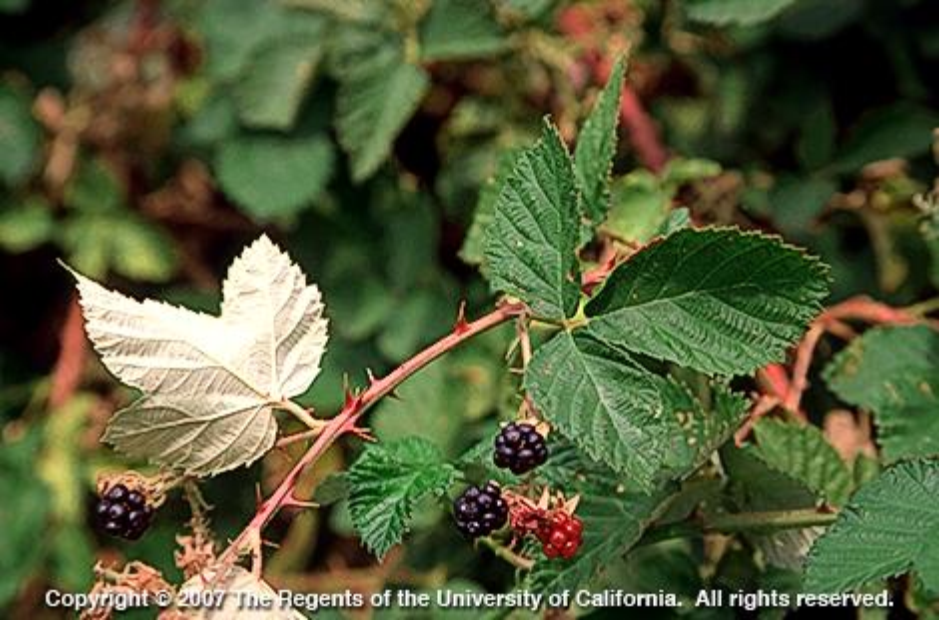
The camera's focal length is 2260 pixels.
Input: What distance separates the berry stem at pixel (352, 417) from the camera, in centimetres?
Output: 59.6 cm
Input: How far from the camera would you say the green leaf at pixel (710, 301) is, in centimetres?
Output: 59.8 cm
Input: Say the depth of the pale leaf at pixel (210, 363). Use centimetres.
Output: 59.6 cm
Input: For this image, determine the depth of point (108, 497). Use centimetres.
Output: 59.9 cm
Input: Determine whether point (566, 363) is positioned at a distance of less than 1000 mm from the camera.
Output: yes
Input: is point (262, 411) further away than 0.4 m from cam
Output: yes
